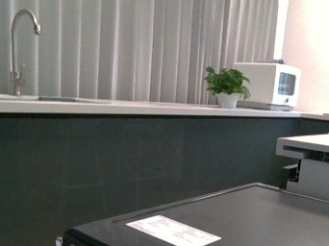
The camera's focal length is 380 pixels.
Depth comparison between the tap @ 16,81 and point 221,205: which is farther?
tap @ 16,81
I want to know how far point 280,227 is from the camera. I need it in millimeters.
577
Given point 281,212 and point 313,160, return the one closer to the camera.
point 281,212
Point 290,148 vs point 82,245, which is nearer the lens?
point 82,245
